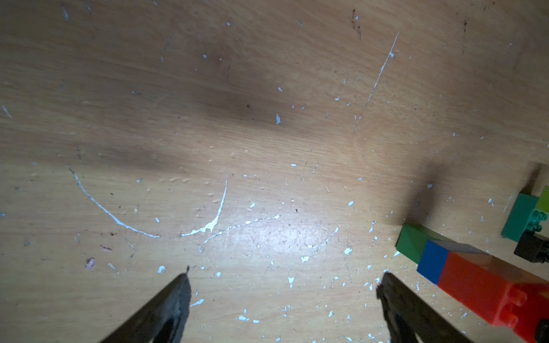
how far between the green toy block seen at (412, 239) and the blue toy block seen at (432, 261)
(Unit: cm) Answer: about 3.4 centimetres
